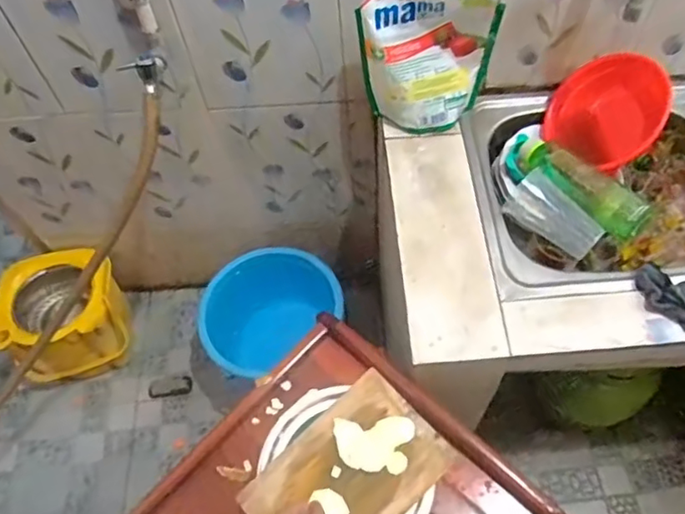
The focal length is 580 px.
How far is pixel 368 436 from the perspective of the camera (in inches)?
23.90

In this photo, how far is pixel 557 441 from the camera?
58.91 inches

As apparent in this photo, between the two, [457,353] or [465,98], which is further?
[465,98]

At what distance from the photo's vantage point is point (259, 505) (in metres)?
0.588

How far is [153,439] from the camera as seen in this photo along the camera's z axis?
1.452 m

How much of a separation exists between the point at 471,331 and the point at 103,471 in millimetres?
1066

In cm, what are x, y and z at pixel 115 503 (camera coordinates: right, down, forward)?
(-51.5, 56.0, 138.7)

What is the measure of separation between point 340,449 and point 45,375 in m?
1.199

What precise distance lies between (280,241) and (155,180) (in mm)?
313

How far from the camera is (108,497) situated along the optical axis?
1.402 m

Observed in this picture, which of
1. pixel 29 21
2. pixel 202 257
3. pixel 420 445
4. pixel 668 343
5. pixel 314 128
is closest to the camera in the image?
pixel 420 445

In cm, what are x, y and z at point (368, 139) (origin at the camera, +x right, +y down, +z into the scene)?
(5.2, -23.4, 115.3)

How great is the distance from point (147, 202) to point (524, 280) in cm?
83.5

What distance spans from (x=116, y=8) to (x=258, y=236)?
630 mm

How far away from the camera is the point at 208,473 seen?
0.803 meters

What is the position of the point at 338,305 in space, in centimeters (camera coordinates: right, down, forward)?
(-0.8, 10.9, 132.7)

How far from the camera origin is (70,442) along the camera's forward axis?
147.0 cm

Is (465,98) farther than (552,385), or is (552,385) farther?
(552,385)

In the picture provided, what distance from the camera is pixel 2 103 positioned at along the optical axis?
3.403 feet

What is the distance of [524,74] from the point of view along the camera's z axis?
1009mm

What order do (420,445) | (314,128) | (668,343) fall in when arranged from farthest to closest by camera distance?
(314,128) → (668,343) → (420,445)

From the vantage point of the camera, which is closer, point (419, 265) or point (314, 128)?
point (419, 265)

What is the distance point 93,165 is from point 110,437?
2.233 feet
